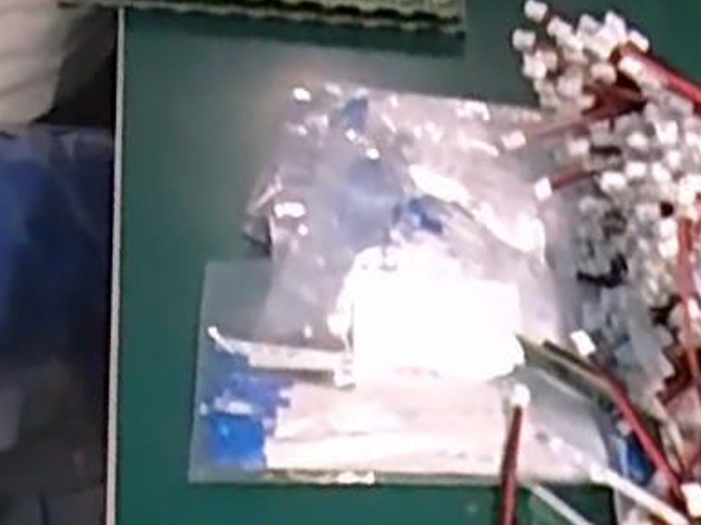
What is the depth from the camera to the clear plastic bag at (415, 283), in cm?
41.7
